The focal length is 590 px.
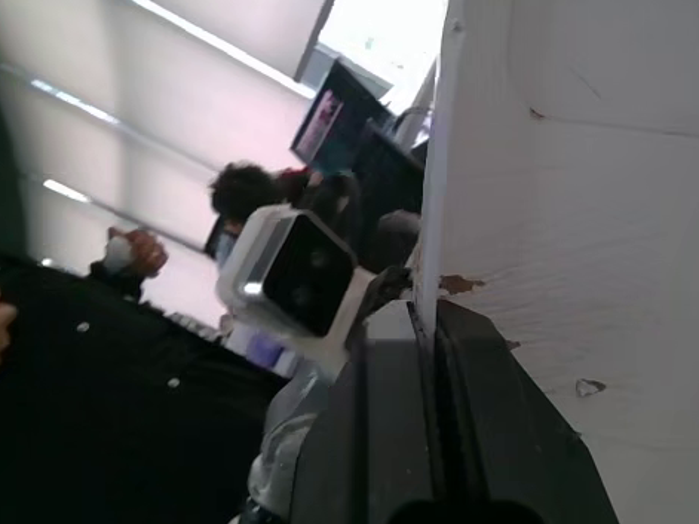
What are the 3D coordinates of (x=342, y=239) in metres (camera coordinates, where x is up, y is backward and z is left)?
(0.010, -0.254, 0.003)

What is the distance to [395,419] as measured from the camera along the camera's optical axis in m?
0.068

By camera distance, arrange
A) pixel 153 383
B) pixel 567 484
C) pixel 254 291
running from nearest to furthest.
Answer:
1. pixel 567 484
2. pixel 254 291
3. pixel 153 383

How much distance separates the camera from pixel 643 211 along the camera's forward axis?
0.124 meters

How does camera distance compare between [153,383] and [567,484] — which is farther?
[153,383]

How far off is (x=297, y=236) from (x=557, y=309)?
5.26 inches

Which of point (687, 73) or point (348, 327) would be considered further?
point (348, 327)

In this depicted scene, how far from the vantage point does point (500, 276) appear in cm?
12.1

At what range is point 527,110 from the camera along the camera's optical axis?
0.126 meters

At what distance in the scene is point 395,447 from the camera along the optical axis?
6.5cm

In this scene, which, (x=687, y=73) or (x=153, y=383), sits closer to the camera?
(x=687, y=73)

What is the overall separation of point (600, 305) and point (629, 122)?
41mm

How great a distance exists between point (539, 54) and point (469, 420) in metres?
0.093

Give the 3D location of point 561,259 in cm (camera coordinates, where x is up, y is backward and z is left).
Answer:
(0.1, -12.1, -4.4)

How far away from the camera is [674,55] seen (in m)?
0.131

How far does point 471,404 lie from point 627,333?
0.070 m

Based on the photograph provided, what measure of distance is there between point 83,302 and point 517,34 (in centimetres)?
94.4

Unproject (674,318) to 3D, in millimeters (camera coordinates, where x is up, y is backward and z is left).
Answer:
(-12, -124, -71)

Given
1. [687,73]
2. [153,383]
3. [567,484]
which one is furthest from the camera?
[153,383]

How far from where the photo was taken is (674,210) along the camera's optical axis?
12.6 cm

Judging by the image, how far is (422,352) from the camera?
8.1 centimetres

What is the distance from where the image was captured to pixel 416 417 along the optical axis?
0.224ft
